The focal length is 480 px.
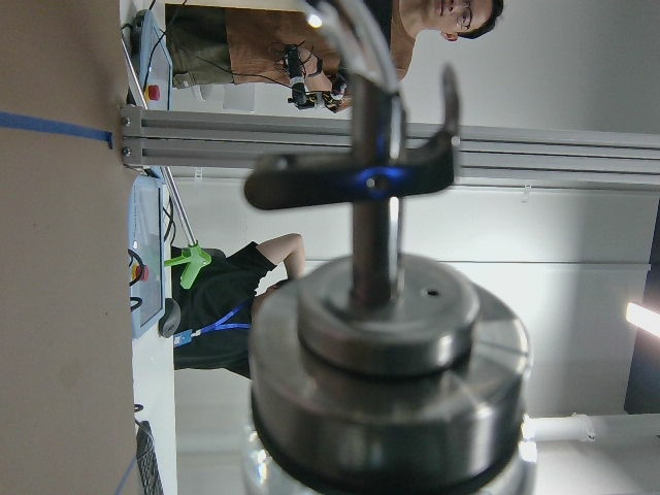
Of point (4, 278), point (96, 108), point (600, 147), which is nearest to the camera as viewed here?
point (4, 278)

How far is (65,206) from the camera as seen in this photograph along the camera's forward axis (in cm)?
40.4

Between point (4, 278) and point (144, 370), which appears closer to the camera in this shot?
point (4, 278)

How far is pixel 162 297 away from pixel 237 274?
2.452 ft

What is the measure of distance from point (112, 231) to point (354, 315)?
0.436m

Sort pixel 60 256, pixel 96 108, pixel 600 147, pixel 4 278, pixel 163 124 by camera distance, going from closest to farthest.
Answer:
1. pixel 4 278
2. pixel 60 256
3. pixel 96 108
4. pixel 163 124
5. pixel 600 147

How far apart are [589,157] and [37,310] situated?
0.611 metres

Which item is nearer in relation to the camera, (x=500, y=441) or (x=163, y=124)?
(x=500, y=441)

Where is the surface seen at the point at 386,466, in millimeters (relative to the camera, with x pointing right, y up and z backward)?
(16, -65, -140)

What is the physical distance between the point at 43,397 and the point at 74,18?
0.319 metres

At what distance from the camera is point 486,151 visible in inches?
22.67

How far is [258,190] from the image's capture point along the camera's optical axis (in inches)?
7.44

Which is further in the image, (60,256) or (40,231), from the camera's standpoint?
(60,256)

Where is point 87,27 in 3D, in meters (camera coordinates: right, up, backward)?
(-0.226, 0.203, -0.440)

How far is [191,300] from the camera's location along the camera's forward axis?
1625 millimetres

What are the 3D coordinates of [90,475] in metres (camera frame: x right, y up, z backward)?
(-0.236, -0.225, -0.464)

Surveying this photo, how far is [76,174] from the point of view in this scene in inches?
16.75

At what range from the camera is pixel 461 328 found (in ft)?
0.499

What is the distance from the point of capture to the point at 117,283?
21.11 inches

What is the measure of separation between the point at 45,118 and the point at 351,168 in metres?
0.313

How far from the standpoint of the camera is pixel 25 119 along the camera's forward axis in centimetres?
33.6

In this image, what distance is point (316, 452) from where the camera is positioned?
0.485ft

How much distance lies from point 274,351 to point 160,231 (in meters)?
0.928
